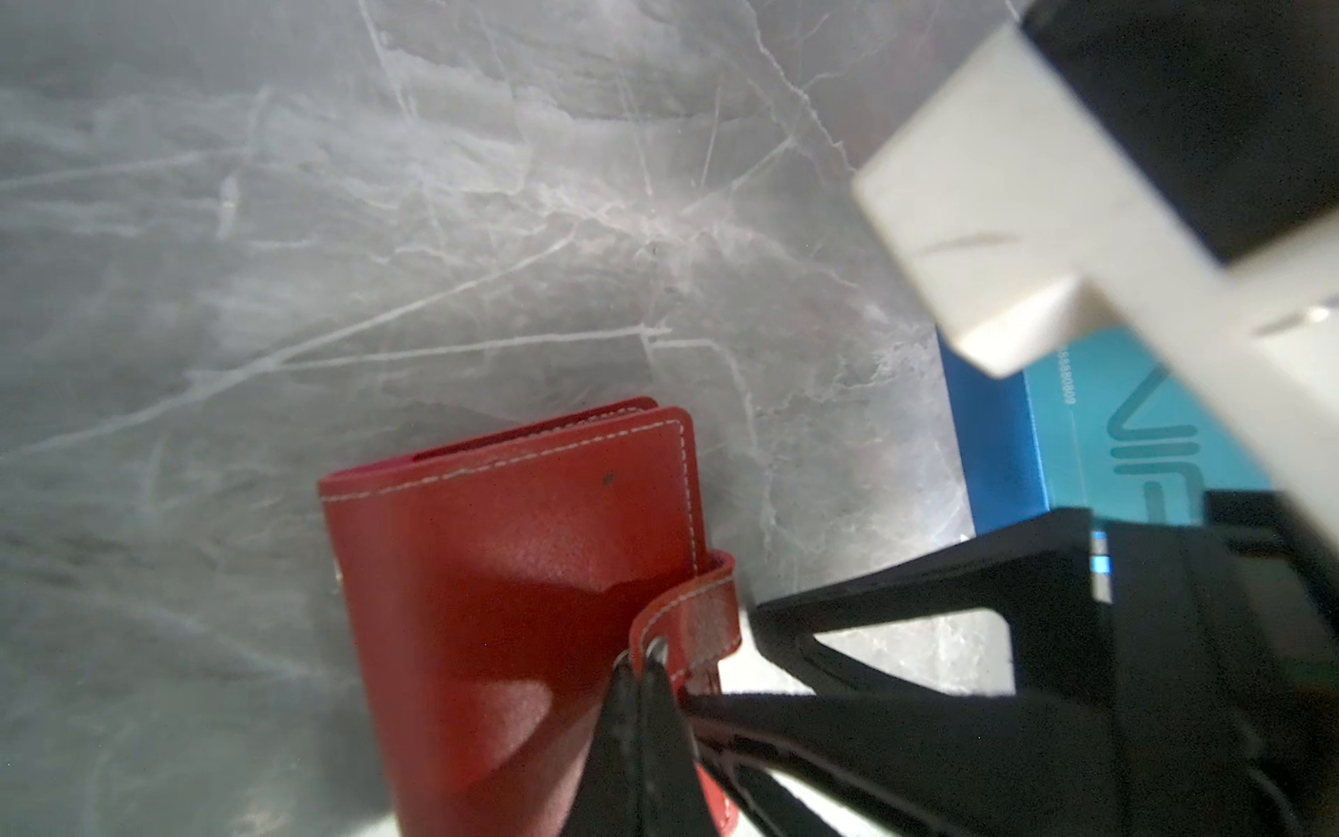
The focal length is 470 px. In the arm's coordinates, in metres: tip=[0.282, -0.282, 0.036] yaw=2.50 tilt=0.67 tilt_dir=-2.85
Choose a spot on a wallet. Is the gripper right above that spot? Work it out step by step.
Wallet: pixel (523, 553)
Where the gripper would land: (642, 691)
Offset right in the image ≈ -0.025 m
Offset up in the image ≈ 0.029 m
Image right, in the arm's axes = (cos(yaw), sin(yaw)) = (cos(2.50), sin(2.50)) = (-0.801, 0.598)
Image up, in the arm's axes = (-sin(yaw), cos(yaw)) = (-0.598, -0.801)
Move = offset right · image right + offset up · image up = -0.025 · (-0.801, 0.598) + 0.029 · (-0.598, -0.801) = (0.003, -0.038) m
New position = tip + move = (0.282, -0.282) + (0.003, -0.038) = (0.285, -0.320) m
Distance to move = √(0.003² + (-0.038)²) = 0.038 m
Lined up (within 0.02 m)? 0.038 ≥ 0.02, so no
